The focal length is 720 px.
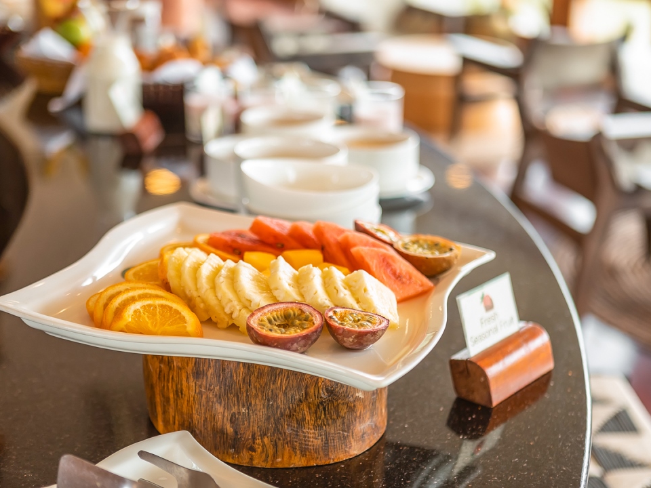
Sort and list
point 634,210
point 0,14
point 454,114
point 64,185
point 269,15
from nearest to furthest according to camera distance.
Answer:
point 64,185 → point 634,210 → point 0,14 → point 454,114 → point 269,15

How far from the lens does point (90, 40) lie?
7.36ft

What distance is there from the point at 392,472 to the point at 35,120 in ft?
5.26

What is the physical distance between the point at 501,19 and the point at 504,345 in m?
4.87

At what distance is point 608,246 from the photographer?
10.6ft

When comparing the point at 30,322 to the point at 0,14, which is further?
the point at 0,14

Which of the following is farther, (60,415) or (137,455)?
(60,415)

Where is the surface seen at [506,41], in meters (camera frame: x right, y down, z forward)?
(1.29, -1.44, 5.12)

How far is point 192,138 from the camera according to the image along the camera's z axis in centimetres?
185

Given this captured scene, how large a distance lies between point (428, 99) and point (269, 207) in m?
3.94

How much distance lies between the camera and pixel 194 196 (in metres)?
1.35

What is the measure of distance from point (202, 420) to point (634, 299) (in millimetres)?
2378

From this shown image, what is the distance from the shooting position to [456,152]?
4.44 meters

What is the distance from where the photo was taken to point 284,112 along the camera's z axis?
57.2 inches

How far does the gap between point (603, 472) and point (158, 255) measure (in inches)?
38.3

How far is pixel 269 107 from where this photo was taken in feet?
4.97

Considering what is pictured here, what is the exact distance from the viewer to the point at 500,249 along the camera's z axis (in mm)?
1243

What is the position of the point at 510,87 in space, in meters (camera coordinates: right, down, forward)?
(1.29, -1.09, 5.02)

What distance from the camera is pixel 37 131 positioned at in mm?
1861

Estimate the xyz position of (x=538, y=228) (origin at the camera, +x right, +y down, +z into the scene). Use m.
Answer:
(1.01, -0.08, 3.43)

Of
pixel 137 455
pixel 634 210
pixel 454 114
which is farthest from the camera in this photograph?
pixel 454 114

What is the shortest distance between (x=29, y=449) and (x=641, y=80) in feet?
10.0

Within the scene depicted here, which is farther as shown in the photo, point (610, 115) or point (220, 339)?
point (610, 115)
